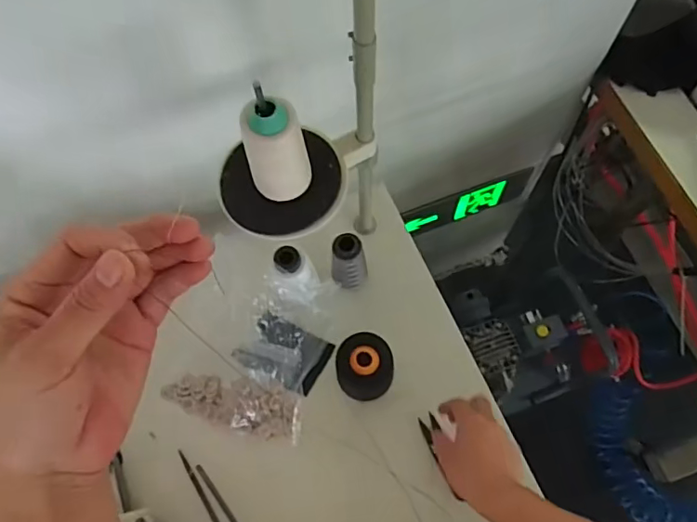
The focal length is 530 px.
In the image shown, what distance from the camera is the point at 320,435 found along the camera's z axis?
2.010 ft

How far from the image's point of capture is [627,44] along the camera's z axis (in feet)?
2.579

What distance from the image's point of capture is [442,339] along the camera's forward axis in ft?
2.138

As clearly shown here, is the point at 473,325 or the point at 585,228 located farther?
the point at 585,228

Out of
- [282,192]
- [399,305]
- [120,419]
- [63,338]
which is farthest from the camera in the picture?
[399,305]

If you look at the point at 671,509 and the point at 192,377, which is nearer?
the point at 192,377

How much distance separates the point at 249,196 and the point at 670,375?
968 millimetres

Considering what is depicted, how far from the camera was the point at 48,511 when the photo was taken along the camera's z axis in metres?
0.241

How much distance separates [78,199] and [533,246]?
0.850 meters

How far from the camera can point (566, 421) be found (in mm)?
1313

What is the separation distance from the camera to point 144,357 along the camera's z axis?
279mm

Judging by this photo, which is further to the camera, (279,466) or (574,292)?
(574,292)

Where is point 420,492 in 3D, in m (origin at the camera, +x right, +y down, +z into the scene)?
(0.082, 0.263, 0.596)

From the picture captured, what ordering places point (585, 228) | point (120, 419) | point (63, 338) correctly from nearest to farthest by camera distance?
point (63, 338) → point (120, 419) → point (585, 228)

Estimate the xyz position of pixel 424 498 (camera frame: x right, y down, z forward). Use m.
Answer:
(0.086, 0.268, 0.594)

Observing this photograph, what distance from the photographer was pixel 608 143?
0.980m

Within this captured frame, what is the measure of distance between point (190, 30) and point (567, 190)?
81.4 cm

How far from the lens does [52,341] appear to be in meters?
0.218

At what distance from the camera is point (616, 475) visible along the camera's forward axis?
1.183 meters

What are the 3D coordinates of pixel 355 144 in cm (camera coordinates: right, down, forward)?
(0.7, -11.4, 51.4)

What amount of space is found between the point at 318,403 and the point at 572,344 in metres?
0.665

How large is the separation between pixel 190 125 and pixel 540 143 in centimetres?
63.5

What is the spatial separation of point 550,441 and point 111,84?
1245 millimetres
